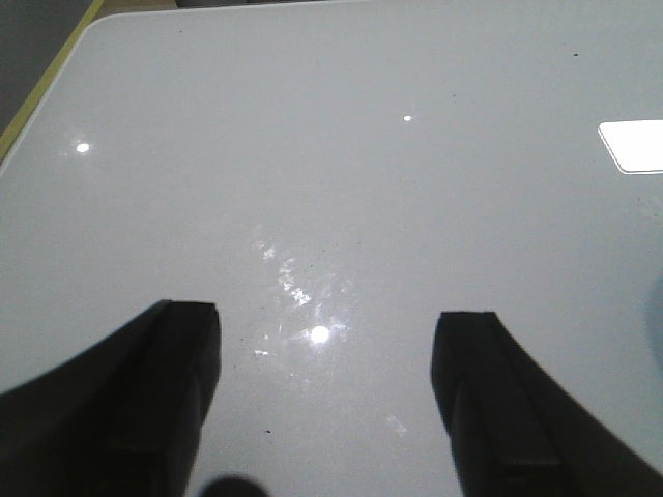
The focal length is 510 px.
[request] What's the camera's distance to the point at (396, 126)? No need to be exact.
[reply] The point at (396, 126) lies at roughly 53 cm from the camera.
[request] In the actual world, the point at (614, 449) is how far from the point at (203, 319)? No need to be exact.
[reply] Measured point to point, the point at (614, 449) and the point at (203, 319) are 8 cm apart.
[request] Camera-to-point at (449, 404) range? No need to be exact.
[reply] The point at (449, 404) sits 10 cm from the camera.
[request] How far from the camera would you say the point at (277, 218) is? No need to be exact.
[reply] From the viewpoint of this photo, the point at (277, 218) is 45 cm away.
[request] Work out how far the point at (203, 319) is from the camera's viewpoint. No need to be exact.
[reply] The distance from the camera to the point at (203, 319) is 11 cm.
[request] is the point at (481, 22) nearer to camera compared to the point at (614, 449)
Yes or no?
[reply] No
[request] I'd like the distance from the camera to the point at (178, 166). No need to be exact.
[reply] The point at (178, 166) lies at roughly 51 cm from the camera.
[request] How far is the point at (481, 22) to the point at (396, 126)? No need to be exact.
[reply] Taking depth into account, the point at (481, 22) and the point at (396, 126) are 25 cm apart.
